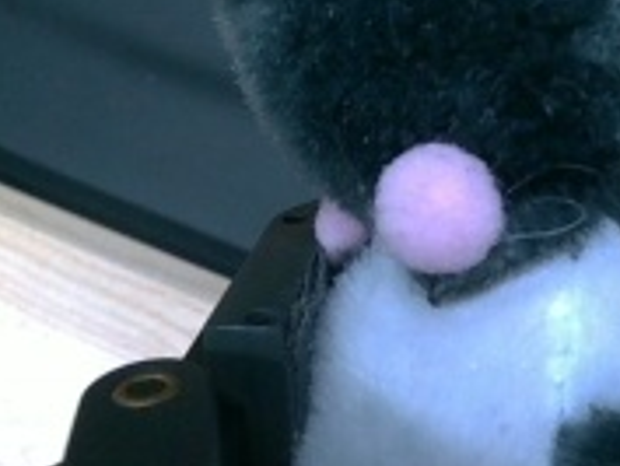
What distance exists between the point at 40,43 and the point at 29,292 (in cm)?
9.8

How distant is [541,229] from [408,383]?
0.068ft

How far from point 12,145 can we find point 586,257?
29.1 cm

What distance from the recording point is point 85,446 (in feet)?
0.224

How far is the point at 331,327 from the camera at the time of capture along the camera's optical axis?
0.085 meters

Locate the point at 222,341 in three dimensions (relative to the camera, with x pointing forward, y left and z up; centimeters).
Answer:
(7.9, 0.8, -1.1)

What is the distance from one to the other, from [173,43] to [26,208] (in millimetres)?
86

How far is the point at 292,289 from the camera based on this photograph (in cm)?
8.6

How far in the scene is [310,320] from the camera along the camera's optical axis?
0.281ft

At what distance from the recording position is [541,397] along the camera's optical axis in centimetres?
7.0

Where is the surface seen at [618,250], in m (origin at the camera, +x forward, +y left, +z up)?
(0.071, -0.030, -0.002)

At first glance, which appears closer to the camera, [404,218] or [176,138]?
[404,218]

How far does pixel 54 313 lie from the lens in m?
0.315

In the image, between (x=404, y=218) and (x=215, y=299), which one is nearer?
(x=404, y=218)

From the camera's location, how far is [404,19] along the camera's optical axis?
2.61 inches

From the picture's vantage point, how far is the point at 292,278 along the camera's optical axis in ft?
0.289

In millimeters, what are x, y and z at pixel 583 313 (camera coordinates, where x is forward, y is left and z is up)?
(70, -26, -8)

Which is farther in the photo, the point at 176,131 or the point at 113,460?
the point at 176,131

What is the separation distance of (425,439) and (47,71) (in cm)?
28.6

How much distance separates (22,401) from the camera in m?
0.314
